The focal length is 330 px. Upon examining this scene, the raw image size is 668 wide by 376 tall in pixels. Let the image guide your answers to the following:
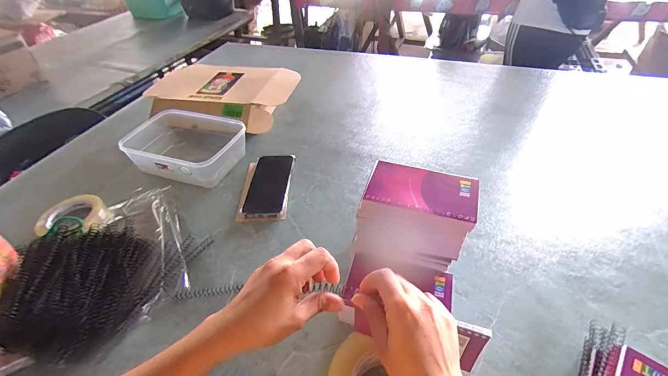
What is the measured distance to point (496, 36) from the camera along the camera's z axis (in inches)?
94.97

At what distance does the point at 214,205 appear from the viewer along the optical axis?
24.69 inches

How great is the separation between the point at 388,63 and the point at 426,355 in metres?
1.029

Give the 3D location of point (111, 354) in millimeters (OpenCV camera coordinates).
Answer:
(-301, 225, 443)

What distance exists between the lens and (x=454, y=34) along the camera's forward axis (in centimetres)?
214.1

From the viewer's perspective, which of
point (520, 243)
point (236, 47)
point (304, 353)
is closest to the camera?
point (304, 353)

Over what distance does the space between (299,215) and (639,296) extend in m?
0.515

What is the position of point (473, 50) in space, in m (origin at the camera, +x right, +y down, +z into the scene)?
(0.891, -0.877, 2.088)

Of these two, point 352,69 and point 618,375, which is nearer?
point 618,375

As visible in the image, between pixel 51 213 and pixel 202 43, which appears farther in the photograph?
pixel 202 43

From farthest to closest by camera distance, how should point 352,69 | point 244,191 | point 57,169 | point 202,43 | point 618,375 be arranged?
point 202,43 > point 352,69 > point 57,169 > point 244,191 > point 618,375

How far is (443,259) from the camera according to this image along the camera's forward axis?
1.359 ft

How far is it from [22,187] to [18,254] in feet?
1.021

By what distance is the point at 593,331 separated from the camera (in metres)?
0.385

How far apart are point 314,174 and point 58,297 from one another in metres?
0.445

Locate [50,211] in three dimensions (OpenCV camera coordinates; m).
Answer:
(-0.558, 0.046, 0.644)

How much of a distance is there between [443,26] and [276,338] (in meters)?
2.470

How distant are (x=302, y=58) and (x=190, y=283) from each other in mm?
872

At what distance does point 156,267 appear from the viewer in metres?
0.529

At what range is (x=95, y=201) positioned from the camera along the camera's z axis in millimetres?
659

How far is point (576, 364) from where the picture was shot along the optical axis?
0.388 m

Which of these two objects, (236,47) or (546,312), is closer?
(546,312)

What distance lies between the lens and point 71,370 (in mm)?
429
